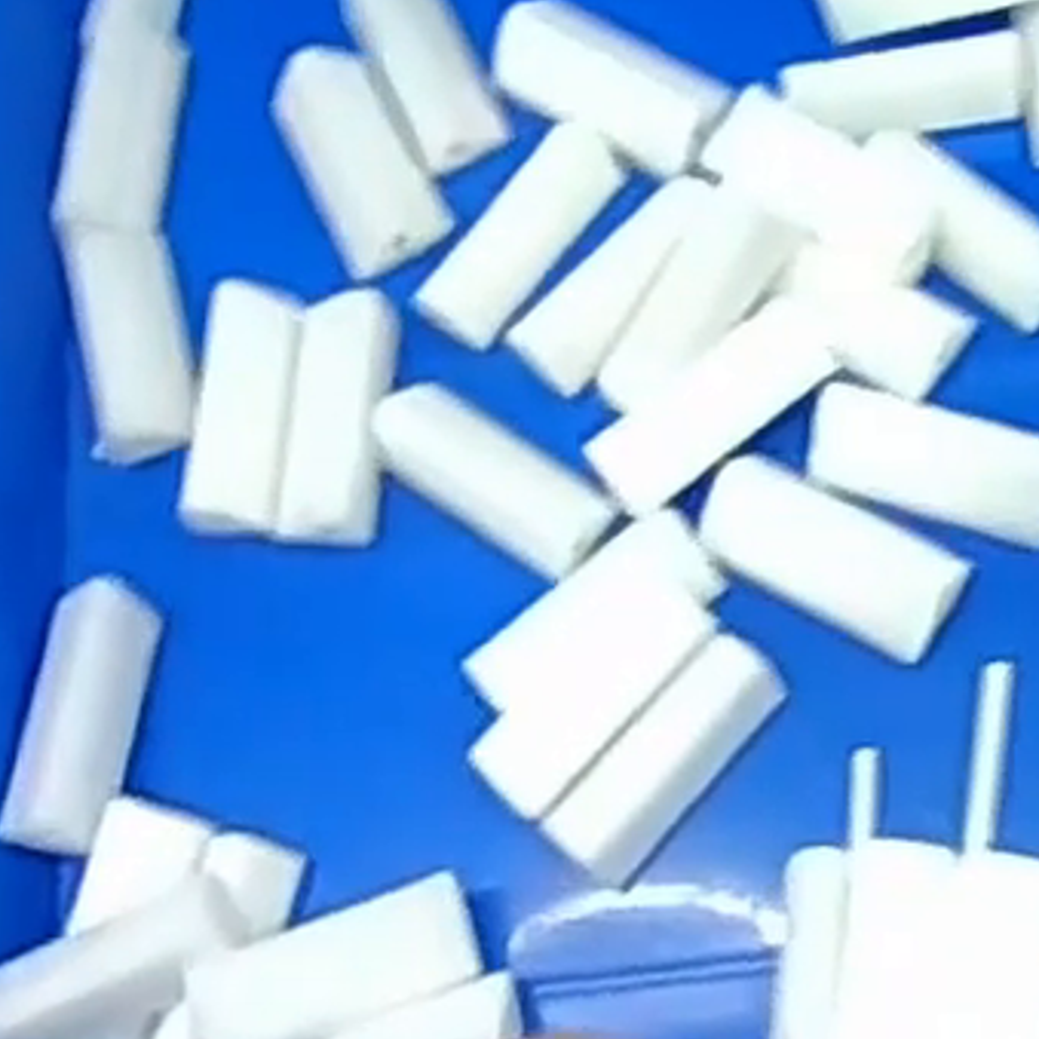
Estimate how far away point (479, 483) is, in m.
0.377
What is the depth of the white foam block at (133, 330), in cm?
40.1
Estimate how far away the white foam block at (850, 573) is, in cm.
36.7
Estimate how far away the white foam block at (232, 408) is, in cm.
38.9
